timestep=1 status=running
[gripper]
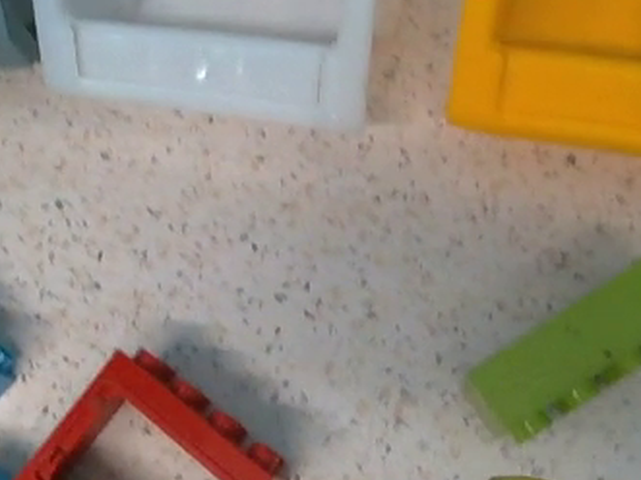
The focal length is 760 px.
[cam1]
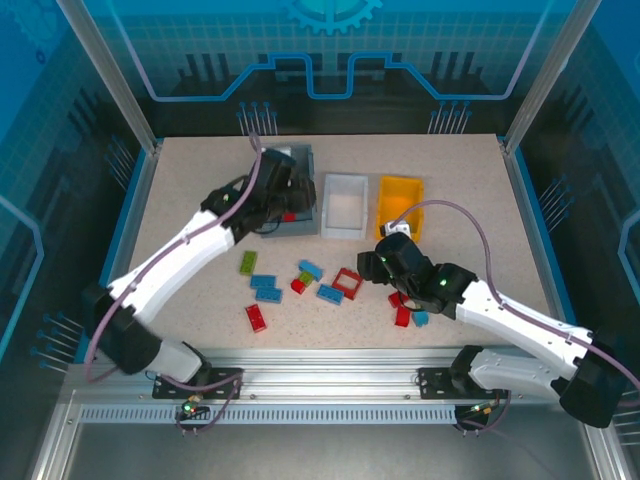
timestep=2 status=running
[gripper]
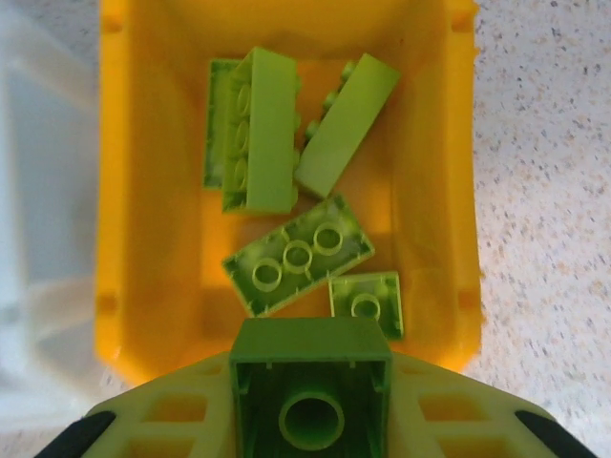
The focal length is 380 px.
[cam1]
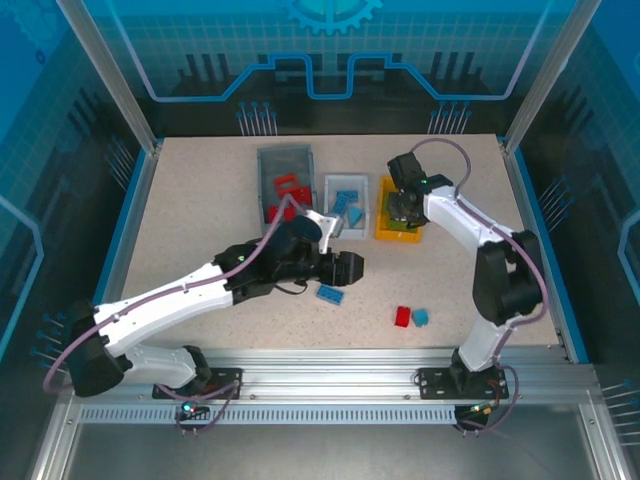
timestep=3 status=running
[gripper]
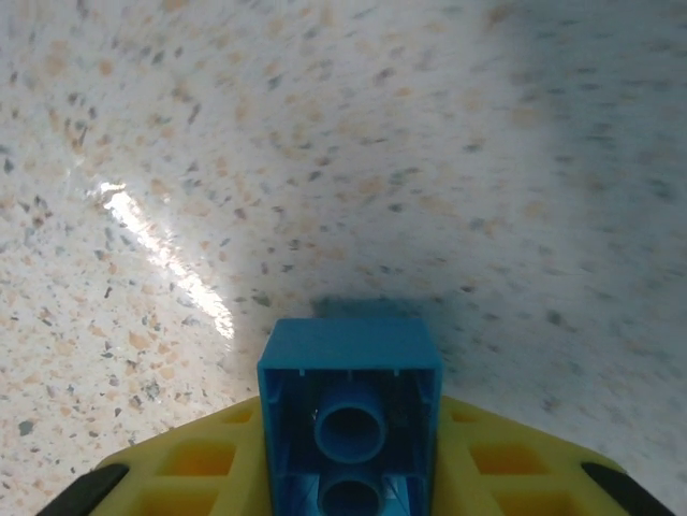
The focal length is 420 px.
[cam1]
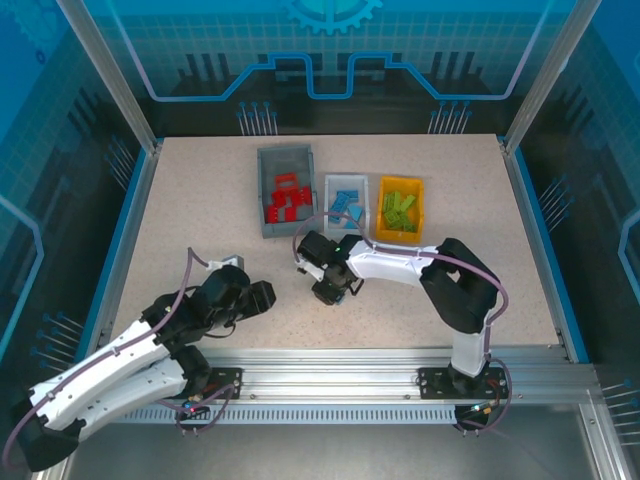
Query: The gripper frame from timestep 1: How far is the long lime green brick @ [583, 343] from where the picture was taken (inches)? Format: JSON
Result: {"estimate_in": 8.7}
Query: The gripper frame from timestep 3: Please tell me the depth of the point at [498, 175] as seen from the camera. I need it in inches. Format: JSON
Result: {"estimate_in": 3.6}
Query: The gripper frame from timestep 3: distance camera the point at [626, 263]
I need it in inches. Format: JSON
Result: {"estimate_in": 3.8}
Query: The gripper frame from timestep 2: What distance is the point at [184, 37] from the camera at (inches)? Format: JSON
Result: {"estimate_in": 6.1}
